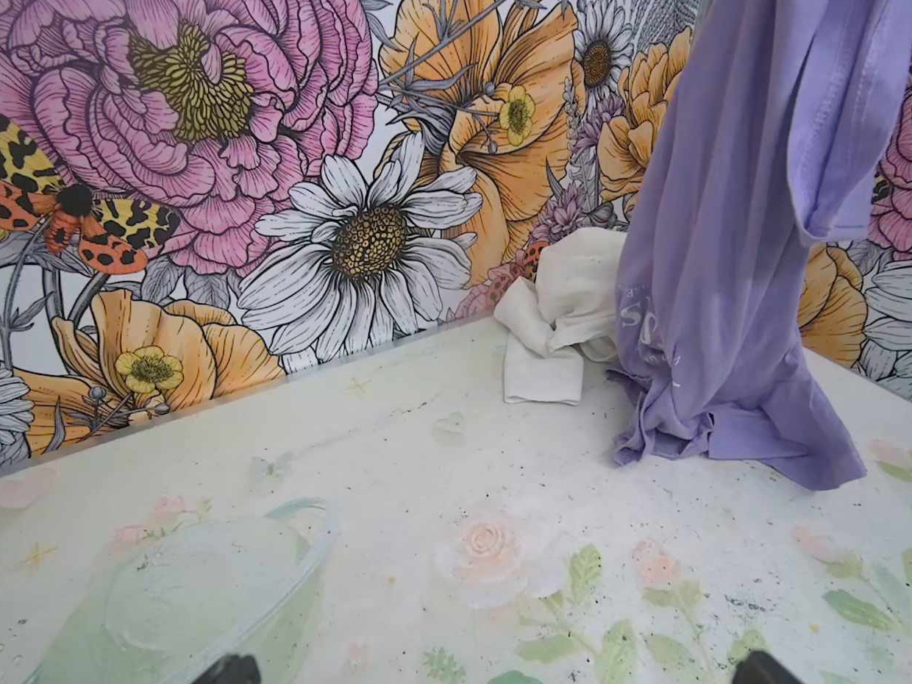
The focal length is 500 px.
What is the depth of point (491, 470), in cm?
52.0
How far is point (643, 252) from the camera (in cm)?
50.2
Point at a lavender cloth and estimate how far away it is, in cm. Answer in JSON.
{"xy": [786, 104], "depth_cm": 32.0}
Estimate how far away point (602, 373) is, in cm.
65.5
